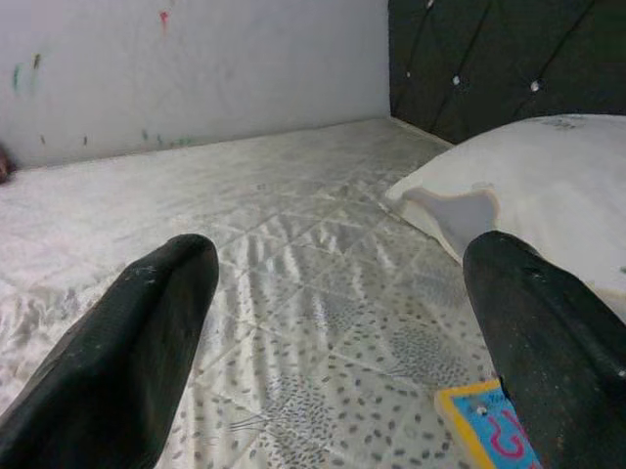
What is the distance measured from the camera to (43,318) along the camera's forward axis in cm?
52.6

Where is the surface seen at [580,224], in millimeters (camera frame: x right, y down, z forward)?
(243, -9, 363)

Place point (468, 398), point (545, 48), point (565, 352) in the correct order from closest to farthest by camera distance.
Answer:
point (565, 352)
point (468, 398)
point (545, 48)

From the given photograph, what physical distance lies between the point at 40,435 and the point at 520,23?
2.951 ft

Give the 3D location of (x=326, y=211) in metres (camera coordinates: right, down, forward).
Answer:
(0.019, -0.042, 0.740)

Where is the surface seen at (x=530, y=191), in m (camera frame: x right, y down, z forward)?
(0.232, -0.046, 0.428)

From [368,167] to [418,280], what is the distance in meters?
0.455

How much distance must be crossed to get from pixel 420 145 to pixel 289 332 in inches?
29.25

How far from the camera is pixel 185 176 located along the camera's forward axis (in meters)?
1.003

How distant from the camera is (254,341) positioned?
447 mm

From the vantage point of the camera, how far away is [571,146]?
0.447 m

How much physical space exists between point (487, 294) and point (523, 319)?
0.015 metres

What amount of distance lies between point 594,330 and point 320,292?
46.2cm

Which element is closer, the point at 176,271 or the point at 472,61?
the point at 176,271

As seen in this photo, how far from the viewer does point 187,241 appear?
9.4cm

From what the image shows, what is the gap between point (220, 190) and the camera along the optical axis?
35.11 inches

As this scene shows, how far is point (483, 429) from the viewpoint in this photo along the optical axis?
32.8cm

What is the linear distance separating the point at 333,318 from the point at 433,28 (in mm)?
866

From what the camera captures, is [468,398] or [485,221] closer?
[468,398]

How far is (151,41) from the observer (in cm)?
116.1

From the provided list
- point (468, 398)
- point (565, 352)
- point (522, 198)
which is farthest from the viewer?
point (522, 198)

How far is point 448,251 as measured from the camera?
0.562m

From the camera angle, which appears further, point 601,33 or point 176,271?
point 601,33
